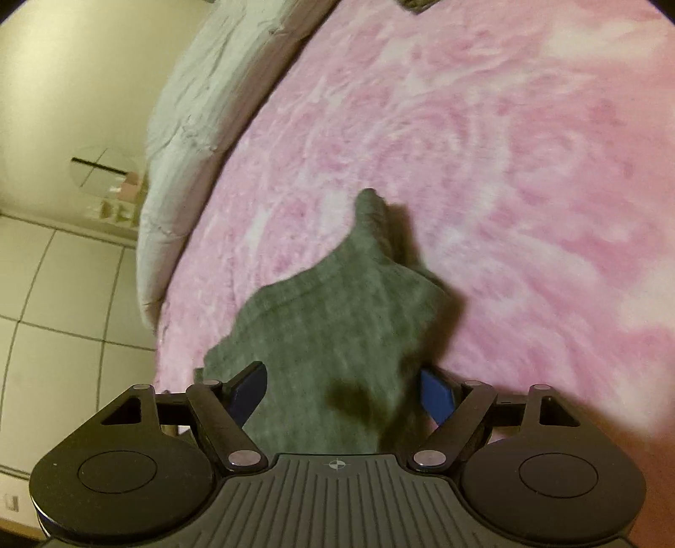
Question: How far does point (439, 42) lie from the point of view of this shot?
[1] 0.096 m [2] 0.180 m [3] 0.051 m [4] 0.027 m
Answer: [2] 0.180 m

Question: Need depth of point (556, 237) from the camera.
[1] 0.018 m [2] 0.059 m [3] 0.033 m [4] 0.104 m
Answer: [4] 0.104 m

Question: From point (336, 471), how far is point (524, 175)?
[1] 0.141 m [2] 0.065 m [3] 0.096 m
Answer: [1] 0.141 m

